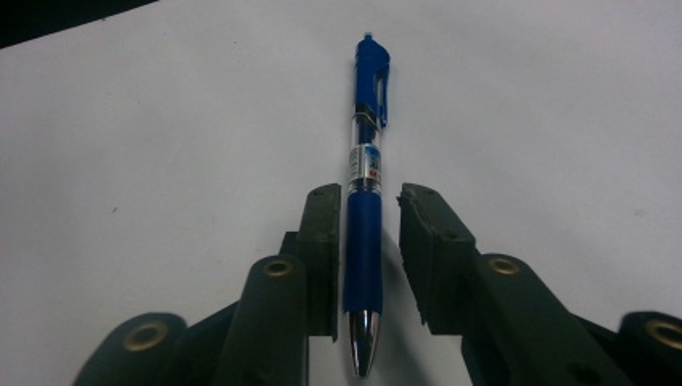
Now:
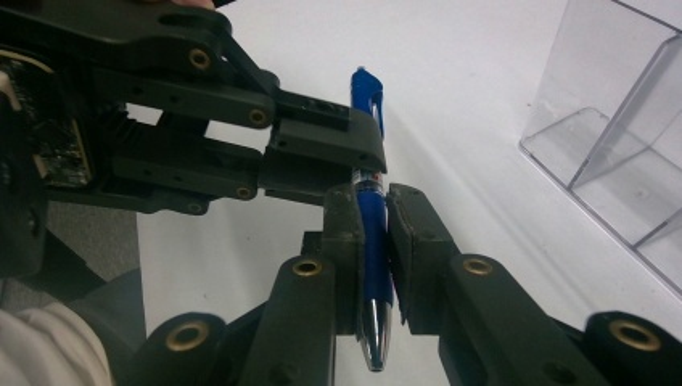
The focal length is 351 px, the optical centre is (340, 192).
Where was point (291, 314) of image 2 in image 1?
on the gripper
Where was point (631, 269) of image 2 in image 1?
out of view
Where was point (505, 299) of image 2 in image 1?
on the gripper
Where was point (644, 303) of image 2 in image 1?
out of view
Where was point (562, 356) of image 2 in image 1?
on the gripper
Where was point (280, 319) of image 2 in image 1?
on the gripper
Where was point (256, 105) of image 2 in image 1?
moved
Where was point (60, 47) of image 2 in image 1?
out of view
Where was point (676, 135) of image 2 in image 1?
out of view
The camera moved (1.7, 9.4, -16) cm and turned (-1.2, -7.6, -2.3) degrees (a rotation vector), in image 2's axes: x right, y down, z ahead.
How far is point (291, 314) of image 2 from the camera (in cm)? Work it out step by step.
Same point in image 1: it moves with the camera, so can't triangulate
Depth by eye ≈ 5.8 cm
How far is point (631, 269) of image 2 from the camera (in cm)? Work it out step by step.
Same point in image 1: out of view, so can't triangulate
Depth by eye ≈ 17.0 cm
